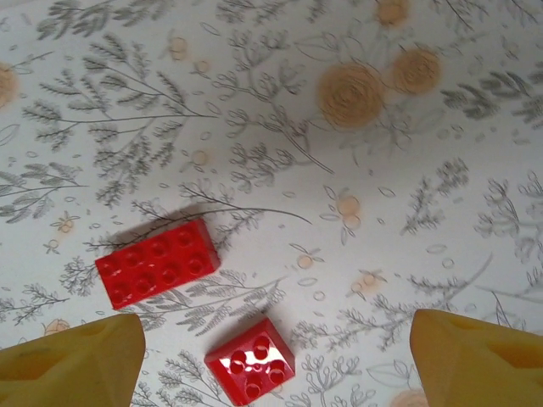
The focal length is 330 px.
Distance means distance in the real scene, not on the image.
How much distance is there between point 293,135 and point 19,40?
0.181 meters

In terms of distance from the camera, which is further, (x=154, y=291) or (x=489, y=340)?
(x=154, y=291)

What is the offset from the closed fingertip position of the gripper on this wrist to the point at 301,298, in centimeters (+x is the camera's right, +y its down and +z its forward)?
(1.6, 2.3, 10.8)

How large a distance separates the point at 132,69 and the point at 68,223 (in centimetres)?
10.4

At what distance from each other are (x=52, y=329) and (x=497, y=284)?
0.278 metres

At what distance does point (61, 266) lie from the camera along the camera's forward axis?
208 mm

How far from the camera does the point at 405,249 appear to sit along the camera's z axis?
198 millimetres

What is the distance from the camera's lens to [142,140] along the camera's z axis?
0.203m

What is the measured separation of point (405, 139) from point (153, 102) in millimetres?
153

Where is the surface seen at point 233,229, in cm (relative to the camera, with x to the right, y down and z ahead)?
(-2.4, 1.6, 20.2)

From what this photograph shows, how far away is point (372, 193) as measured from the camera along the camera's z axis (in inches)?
7.77

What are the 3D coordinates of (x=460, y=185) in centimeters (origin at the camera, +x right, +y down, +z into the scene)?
(11.0, -1.1, 19.5)

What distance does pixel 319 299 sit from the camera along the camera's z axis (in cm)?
20.1

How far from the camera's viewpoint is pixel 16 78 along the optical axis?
205mm

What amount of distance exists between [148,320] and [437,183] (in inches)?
7.69

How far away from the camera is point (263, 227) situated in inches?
7.92

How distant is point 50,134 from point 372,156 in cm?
19.9

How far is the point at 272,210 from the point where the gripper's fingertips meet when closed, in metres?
0.112

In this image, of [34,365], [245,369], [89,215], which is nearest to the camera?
[34,365]

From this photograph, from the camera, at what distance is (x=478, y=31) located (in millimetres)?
191

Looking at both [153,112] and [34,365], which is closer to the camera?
[34,365]

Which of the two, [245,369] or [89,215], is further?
[89,215]

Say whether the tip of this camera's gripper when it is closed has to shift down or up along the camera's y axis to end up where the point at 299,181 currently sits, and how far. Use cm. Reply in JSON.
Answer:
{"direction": "up", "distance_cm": 4.9}

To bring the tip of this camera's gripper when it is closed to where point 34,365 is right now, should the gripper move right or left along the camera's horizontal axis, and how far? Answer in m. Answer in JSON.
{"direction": "left", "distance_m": 0.053}

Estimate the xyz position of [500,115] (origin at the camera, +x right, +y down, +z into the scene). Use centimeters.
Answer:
(13.3, -5.1, 19.2)

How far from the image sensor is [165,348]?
0.679 ft

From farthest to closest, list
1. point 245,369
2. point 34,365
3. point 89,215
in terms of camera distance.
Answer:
point 89,215 → point 245,369 → point 34,365
